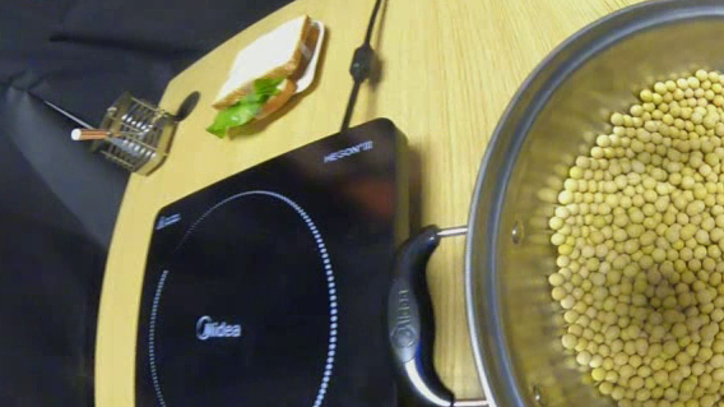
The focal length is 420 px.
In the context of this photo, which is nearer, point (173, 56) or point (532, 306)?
point (532, 306)

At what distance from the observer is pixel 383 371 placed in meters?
0.172

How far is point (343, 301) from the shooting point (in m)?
0.199

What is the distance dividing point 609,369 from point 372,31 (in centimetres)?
39.0

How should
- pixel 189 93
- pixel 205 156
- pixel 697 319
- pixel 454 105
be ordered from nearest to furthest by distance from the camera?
1. pixel 697 319
2. pixel 454 105
3. pixel 205 156
4. pixel 189 93

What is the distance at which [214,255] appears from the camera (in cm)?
27.0

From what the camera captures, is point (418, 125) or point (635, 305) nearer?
point (635, 305)

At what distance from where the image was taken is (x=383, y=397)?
6.53 inches

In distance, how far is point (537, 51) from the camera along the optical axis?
0.264 metres

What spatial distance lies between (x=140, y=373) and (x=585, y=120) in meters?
0.374

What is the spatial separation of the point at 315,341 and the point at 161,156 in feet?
1.407

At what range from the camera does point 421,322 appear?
0.177 m

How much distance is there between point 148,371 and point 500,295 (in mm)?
274

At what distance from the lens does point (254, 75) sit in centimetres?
38.1

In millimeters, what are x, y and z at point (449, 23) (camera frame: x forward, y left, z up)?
(333, -72, 187)

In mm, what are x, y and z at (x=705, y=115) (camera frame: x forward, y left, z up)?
(162, -184, 64)

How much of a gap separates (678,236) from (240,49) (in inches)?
23.99

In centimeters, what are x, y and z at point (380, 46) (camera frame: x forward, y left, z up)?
(36.9, -1.4, 17.2)

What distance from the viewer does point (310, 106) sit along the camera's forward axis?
0.377 metres

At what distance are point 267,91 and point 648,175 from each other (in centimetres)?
32.7

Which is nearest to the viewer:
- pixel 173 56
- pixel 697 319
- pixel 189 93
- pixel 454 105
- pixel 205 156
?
pixel 697 319

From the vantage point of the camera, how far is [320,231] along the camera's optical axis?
226mm

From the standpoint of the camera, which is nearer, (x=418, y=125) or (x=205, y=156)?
(x=418, y=125)
